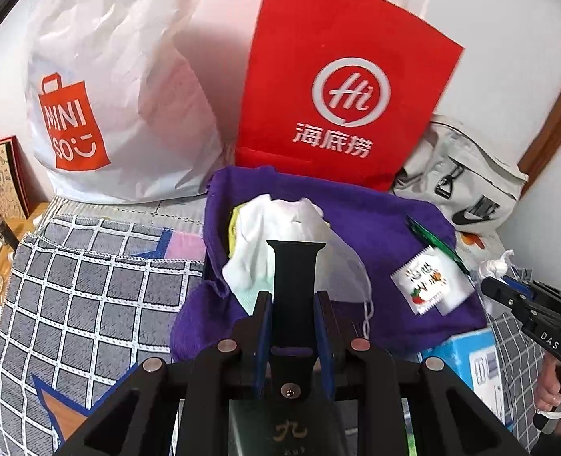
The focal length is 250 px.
Question: Depth to point 267,322, please. Use cm. Roughly is fine. Write numbers in words.
Answer: nine centimetres

Question: Out of the red paper bag seen at 336,78 and point 243,343, which is closer in?
Answer: point 243,343

Question: Is point 287,230 nearer to the camera than point 419,161, or the other way round?
Answer: point 287,230

Question: Compute the depth of point 463,360 in camera coordinates. Use cm. Roughly is fine. Write numbers in words.
Answer: sixteen centimetres

